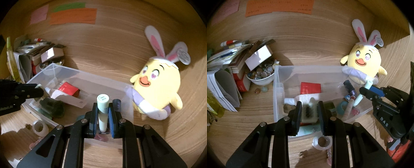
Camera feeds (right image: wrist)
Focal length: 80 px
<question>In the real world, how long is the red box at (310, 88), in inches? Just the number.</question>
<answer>2.2</answer>
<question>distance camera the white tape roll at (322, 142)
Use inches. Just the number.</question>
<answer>5.6</answer>
